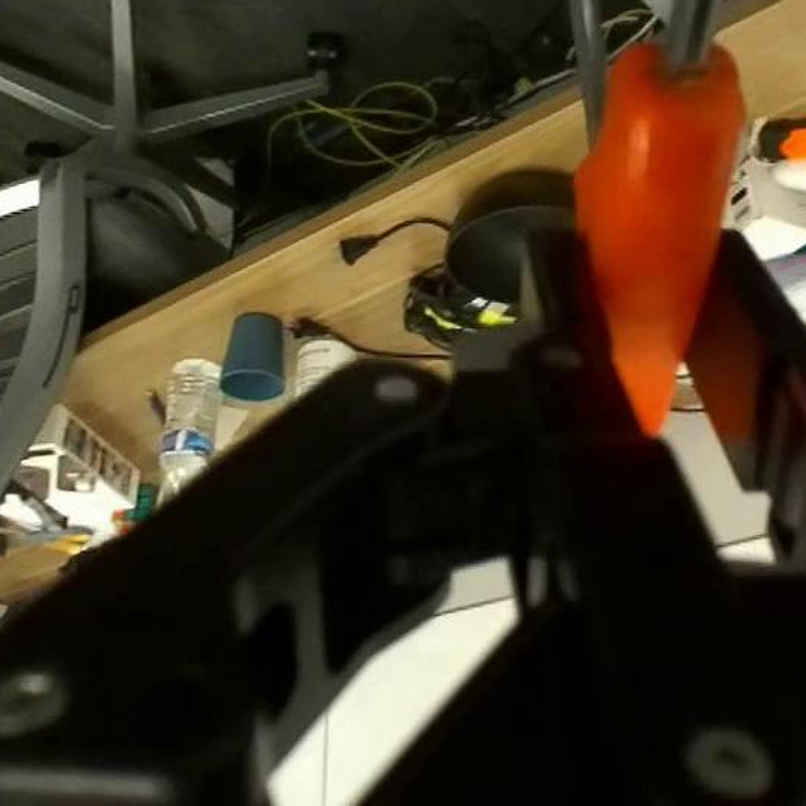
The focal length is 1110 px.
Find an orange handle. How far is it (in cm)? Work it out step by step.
Location: (656, 170)
Edges: (576, 215), (714, 248)
Span in the image = sqrt((714 - 576)^2 + (248 - 215)^2) = 142 px
Actual span: about 1.9 cm
Depth = focal length * actual span / span in the image = 1110 * 1.9 / 142 = 14.9 cm
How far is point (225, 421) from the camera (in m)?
1.340
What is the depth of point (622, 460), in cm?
9.9
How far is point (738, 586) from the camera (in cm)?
8.5
